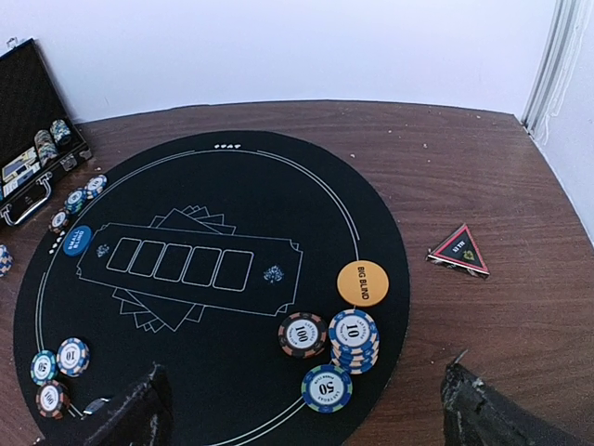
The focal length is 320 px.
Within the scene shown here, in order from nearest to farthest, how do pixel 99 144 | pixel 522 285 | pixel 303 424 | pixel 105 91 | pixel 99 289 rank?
pixel 303 424
pixel 522 285
pixel 99 289
pixel 99 144
pixel 105 91

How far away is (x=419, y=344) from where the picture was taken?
24.8cm

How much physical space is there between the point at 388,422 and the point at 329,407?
0.051 metres

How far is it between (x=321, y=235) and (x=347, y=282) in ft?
0.209

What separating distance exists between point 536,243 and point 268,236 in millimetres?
316

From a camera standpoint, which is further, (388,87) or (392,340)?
(388,87)

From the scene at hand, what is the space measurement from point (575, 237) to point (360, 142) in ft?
1.087

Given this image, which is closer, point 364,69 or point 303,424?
point 303,424

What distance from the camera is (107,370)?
0.239m

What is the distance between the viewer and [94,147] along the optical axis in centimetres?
50.1

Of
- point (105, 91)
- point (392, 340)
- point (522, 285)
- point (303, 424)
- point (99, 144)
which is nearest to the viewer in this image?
point (303, 424)

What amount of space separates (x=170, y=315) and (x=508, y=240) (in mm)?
372

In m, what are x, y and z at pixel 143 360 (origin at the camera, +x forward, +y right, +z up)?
(0.247, -0.147, -0.130)

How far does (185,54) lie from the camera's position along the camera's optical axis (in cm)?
48.0

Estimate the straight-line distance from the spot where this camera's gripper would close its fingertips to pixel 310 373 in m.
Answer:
0.153

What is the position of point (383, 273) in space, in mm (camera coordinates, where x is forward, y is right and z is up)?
(290, 78, -50)

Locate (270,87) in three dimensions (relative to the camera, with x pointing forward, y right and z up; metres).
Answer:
(0.525, -0.055, 0.236)

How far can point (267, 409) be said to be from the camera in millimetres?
220

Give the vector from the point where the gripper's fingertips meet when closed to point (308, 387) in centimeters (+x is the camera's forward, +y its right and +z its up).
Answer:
(13.1, 0.4, -7.6)

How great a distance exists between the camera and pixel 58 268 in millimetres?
320

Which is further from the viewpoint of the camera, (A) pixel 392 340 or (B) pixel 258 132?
(B) pixel 258 132

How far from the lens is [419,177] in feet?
1.258

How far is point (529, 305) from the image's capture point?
0.255 m

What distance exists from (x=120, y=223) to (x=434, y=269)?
0.377 meters

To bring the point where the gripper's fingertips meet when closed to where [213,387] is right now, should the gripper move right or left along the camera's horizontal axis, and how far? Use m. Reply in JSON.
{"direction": "left", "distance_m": 0.075}

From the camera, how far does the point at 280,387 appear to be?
232mm

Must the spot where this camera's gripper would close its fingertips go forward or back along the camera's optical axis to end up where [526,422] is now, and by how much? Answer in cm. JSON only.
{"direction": "back", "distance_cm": 4.1}
